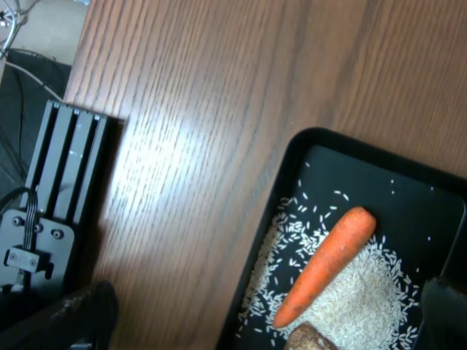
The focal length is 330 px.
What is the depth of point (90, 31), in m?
0.300
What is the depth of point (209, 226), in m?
0.310
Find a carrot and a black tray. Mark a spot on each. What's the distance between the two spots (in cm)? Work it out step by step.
Carrot: pixel (344, 242), depth: about 27.7 cm
Black tray: pixel (440, 214), depth: about 29.8 cm
Difference across the image: about 9.6 cm
Depth difference = 29.8 - 27.7 = 2.1 cm
Total distance = sqrt(difference across the image^2 + depth difference^2) = sqrt(9.6^2 + 2.1^2) = 9.8 cm
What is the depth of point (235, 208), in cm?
30.8
